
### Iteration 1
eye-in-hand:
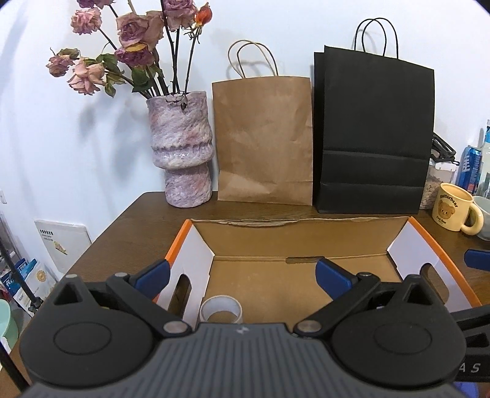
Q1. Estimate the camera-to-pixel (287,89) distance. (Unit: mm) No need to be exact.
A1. Approximately 411 mm.

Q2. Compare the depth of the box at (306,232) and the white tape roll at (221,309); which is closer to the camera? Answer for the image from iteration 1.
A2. The white tape roll is in front.


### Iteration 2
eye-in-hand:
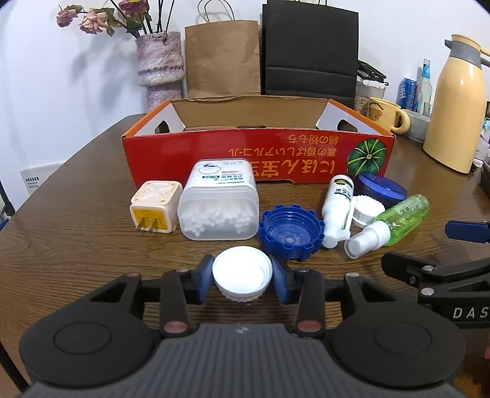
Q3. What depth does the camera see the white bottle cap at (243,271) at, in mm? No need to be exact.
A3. The white bottle cap at (243,271) sits about 138 mm away.

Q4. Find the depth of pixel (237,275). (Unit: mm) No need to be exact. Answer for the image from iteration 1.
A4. I'd say 304 mm.

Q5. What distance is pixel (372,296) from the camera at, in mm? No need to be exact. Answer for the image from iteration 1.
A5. Close to 77 mm.

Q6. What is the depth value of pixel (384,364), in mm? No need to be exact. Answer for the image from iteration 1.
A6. Depth: 37 mm.

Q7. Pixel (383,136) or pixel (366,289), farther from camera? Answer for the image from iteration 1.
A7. Pixel (383,136) is the more distant one.

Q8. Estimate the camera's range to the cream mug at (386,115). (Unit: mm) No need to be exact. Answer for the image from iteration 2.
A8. Somewhere near 485 mm.

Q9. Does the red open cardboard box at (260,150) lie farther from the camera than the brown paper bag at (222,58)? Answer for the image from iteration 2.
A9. No

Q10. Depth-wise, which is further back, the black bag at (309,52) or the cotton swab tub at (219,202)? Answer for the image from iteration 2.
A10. The black bag sits farther back.

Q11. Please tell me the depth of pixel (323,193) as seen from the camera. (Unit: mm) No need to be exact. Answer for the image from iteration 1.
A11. About 437 mm from the camera.

